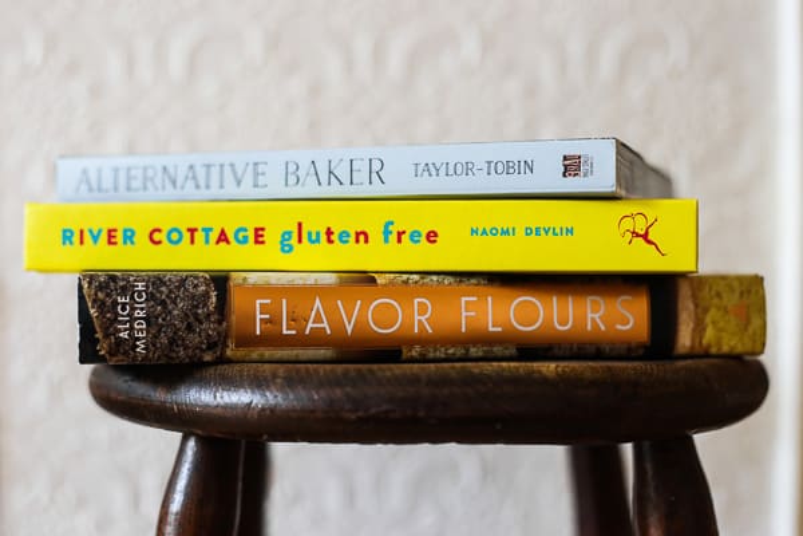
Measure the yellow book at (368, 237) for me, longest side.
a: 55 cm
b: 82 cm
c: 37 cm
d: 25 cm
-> d
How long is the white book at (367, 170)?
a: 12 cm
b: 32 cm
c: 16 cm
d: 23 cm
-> d
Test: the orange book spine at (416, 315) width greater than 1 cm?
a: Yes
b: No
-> a
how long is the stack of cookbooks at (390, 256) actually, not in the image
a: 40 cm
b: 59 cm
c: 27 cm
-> c
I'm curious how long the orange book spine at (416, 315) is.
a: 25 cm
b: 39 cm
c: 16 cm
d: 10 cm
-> a
